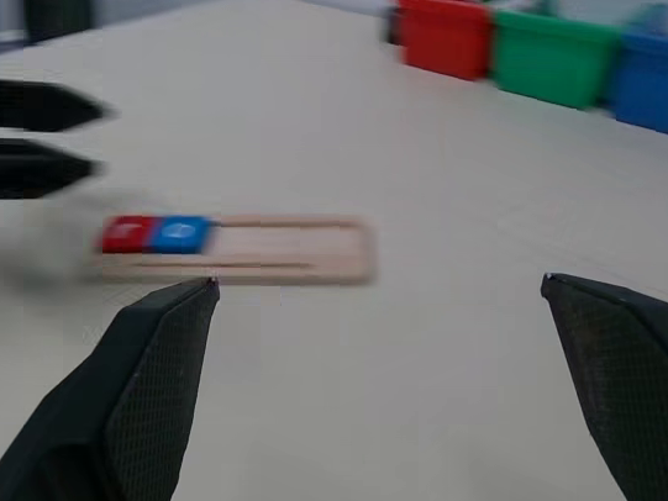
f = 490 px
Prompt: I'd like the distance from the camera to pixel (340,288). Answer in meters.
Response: It's 0.28 m away.

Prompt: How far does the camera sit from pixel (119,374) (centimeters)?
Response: The depth is 6 cm.

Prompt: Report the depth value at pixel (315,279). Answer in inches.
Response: It's 11 in away.

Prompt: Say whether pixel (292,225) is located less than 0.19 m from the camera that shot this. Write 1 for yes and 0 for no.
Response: 0

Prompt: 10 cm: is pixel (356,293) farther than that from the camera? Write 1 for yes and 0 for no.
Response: 1

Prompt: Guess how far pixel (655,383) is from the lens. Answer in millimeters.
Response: Approximately 69 mm.

